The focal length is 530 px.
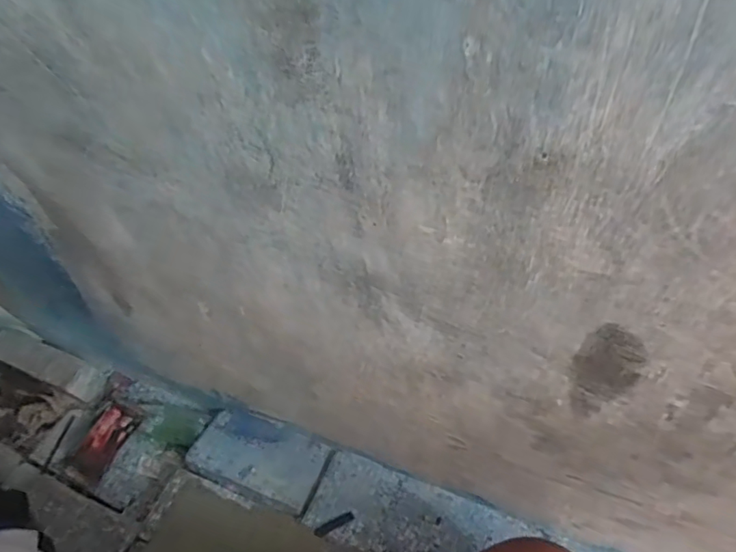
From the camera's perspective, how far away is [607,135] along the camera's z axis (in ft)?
0.967

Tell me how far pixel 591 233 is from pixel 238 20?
26.9 cm

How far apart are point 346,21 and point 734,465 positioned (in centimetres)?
47.3

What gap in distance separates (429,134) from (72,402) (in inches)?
36.31

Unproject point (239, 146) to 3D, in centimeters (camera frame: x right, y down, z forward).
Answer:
(-10.4, -10.5, 42.7)

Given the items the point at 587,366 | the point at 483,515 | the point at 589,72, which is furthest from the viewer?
the point at 483,515

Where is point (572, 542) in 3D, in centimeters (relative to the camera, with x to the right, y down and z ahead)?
(26.8, 35.1, 69.5)

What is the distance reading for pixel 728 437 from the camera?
431 mm

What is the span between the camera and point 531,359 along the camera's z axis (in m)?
0.468

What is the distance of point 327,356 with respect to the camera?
626 mm

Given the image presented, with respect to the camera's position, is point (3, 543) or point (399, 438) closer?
point (3, 543)

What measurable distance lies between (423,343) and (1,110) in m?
0.500

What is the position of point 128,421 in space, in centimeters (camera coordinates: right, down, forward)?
(-40.0, 24.3, 88.2)

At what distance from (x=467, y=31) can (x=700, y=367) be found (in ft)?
0.975

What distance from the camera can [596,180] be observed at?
0.317 metres

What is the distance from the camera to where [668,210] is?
0.311 meters

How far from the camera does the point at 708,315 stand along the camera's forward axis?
0.354 meters

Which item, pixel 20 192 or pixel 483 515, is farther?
pixel 483 515

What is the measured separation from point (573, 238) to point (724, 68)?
0.433 ft

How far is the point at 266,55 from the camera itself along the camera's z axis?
0.352 m

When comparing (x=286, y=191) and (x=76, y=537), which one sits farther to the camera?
(x=76, y=537)

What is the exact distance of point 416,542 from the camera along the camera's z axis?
719 mm

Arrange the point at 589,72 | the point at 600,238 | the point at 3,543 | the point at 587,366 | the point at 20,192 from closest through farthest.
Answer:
1. the point at 589,72
2. the point at 600,238
3. the point at 587,366
4. the point at 3,543
5. the point at 20,192
